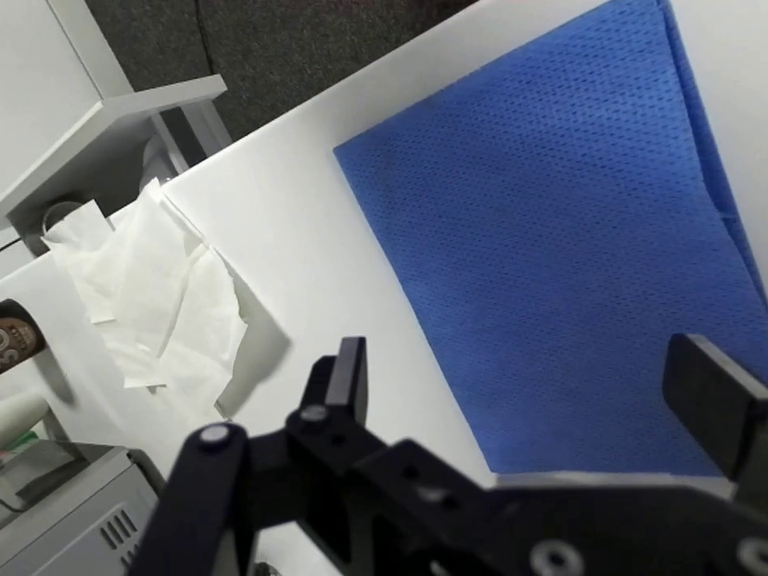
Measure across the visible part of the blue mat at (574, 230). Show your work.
True size ≈ 24.7 cm
Endpoints: (491, 62), (696, 475)
Size in the image = √((696 - 491)² + (475 - 62)²) = 461 px
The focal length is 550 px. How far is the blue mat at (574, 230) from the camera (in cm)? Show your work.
Distance from the camera = focal length · true size / size in the image = 550 · 24.7 / 461 = 29.5 cm
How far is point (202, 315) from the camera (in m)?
0.488
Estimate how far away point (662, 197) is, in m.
0.243
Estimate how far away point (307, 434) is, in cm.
11.0
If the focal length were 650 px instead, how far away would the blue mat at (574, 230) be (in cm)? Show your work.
Distance from the camera = focal length · true size / size in the image = 650 · 24.7 / 461 = 34.8 cm
